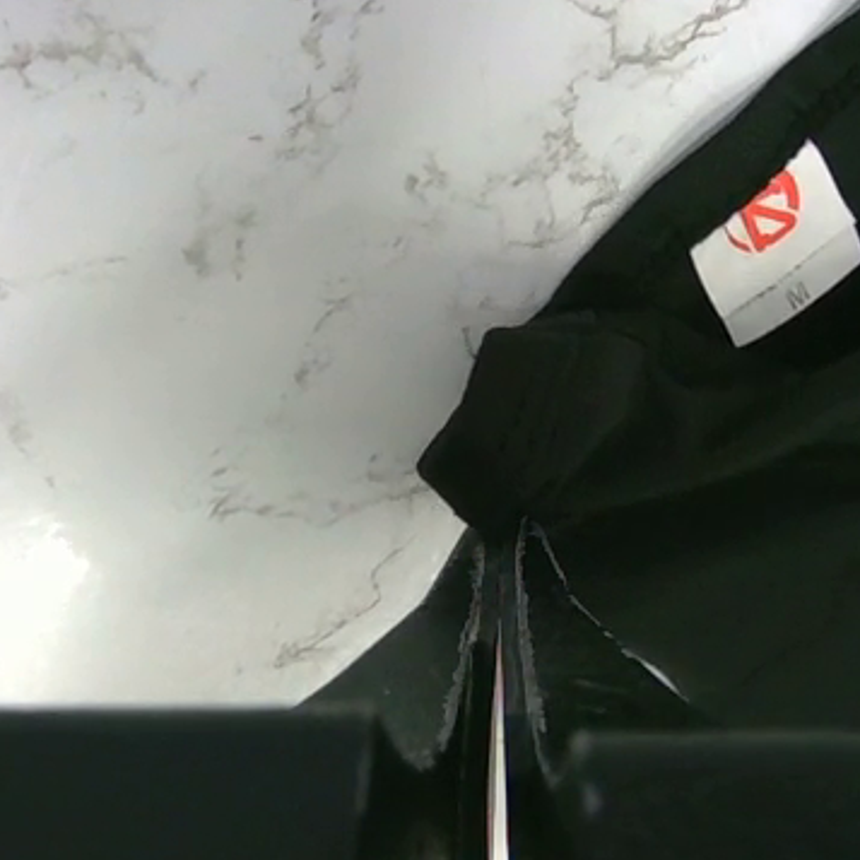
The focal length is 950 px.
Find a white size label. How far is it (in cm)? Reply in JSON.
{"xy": [788, 246], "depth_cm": 17.1}
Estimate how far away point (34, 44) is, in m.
0.115
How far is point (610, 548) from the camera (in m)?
0.178
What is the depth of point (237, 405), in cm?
14.3
